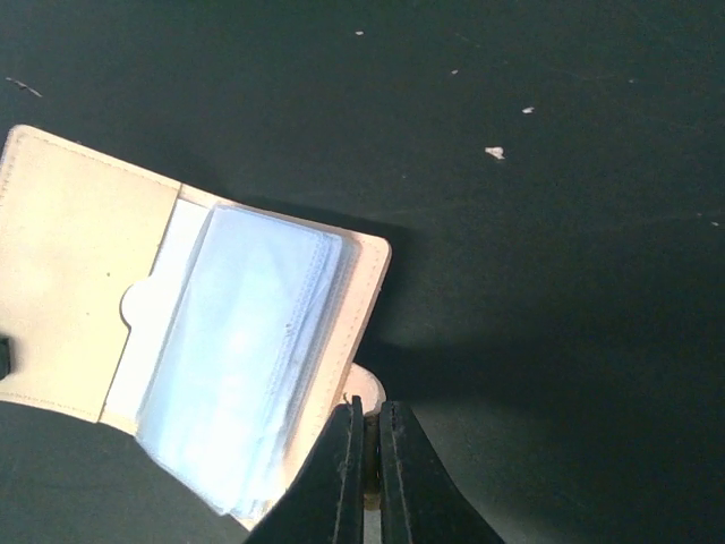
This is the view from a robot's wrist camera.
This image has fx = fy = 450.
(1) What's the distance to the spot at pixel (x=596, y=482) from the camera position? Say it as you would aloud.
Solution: Twelve centimetres
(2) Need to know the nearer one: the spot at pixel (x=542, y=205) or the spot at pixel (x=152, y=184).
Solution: The spot at pixel (x=542, y=205)
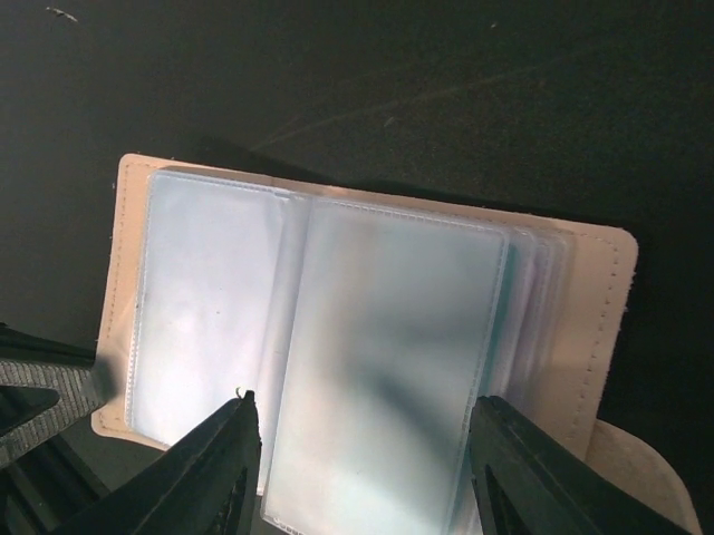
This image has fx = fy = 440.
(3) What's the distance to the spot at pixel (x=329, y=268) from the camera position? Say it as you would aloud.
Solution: Eleven centimetres
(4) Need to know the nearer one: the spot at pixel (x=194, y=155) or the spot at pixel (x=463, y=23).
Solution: The spot at pixel (x=463, y=23)
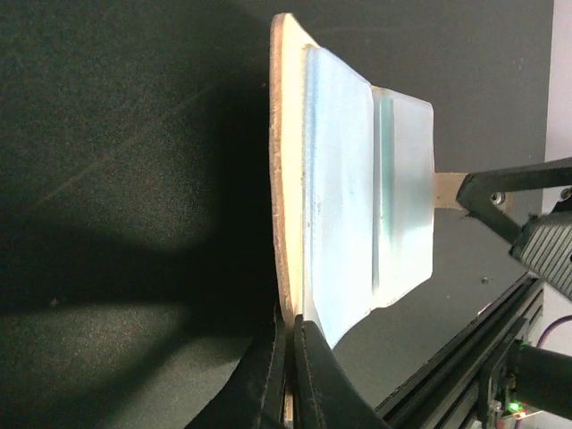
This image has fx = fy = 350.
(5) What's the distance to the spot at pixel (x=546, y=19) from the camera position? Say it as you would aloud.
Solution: Fifty centimetres
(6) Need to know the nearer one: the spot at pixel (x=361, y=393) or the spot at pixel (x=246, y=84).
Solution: The spot at pixel (x=246, y=84)
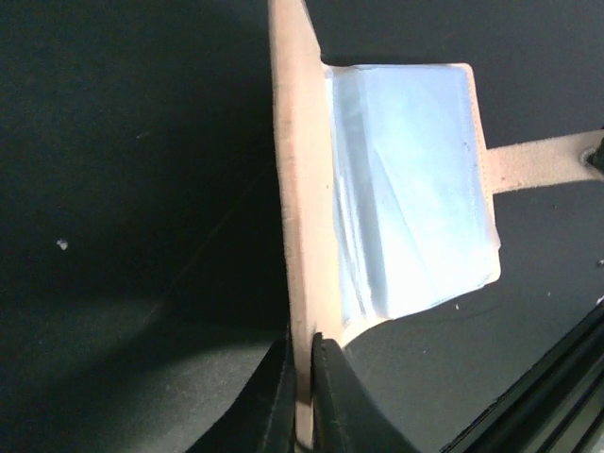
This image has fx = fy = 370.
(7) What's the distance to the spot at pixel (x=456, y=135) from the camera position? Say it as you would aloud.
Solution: Sixteen centimetres
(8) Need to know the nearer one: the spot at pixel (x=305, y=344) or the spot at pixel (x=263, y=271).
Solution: The spot at pixel (x=305, y=344)
